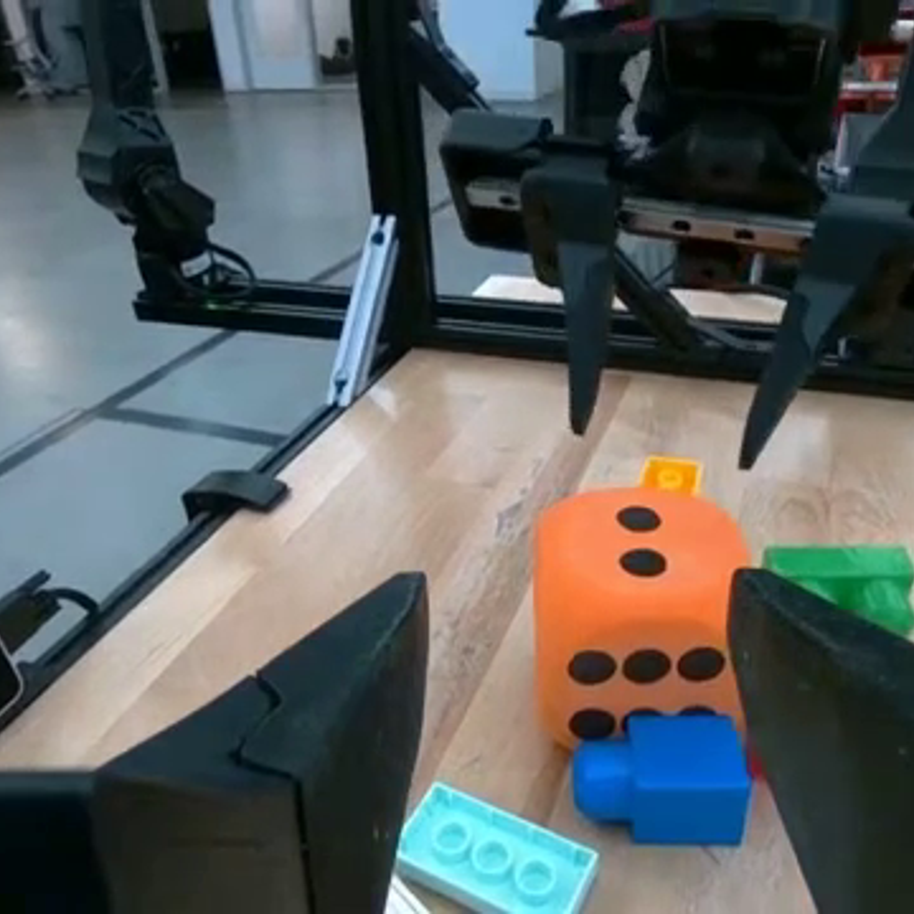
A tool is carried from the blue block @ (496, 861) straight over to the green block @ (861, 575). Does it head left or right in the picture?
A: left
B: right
B
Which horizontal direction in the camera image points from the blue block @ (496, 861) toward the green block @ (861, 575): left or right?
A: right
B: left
A
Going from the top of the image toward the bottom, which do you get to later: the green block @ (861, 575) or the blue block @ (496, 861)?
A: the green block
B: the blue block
B
